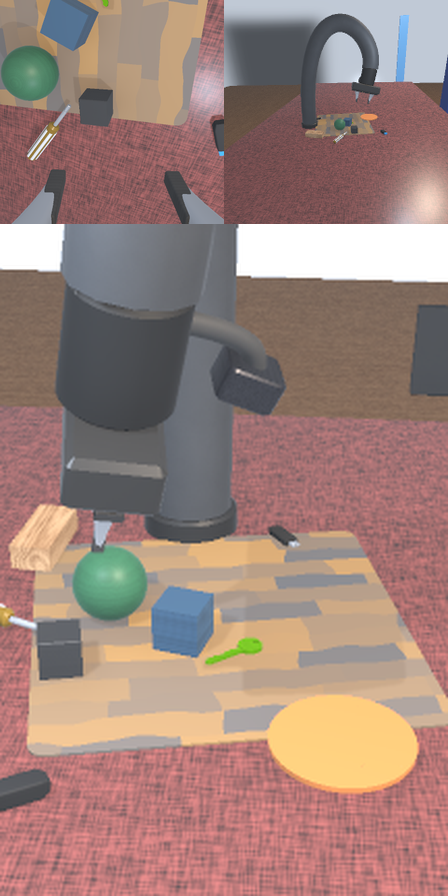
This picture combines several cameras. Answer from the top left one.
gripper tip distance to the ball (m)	0.135
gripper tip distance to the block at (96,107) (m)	0.121
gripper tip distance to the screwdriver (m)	0.191
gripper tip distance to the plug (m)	0.170
